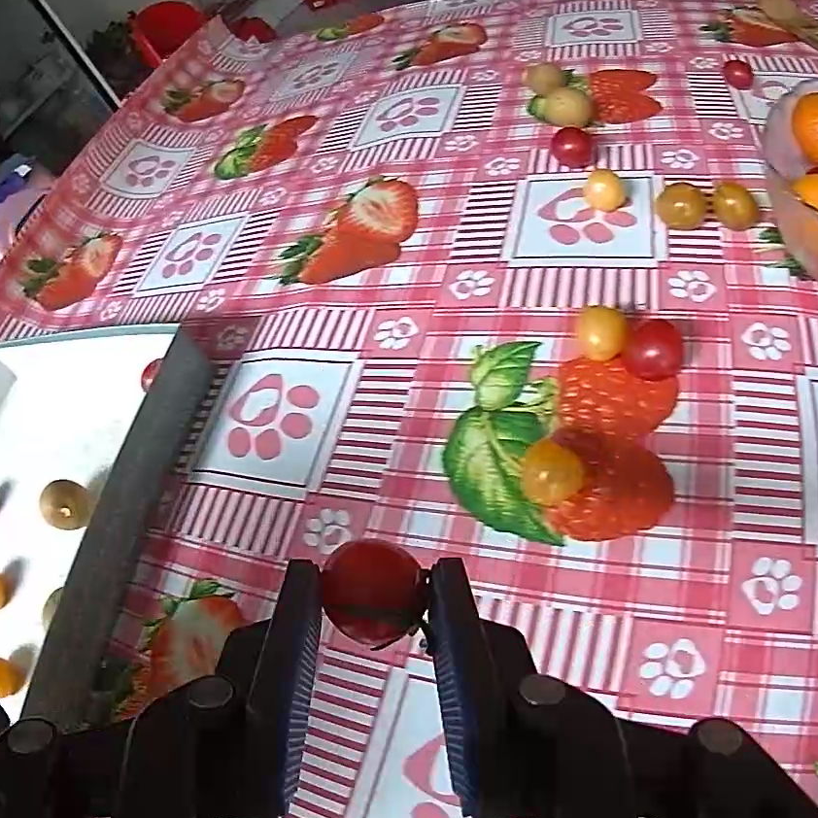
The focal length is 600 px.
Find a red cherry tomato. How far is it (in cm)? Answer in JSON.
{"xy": [372, 599], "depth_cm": 11.2}
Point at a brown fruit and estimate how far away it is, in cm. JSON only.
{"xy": [64, 499], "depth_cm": 25.6}
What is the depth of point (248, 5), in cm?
214.4
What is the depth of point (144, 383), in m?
0.289
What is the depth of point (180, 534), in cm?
24.7
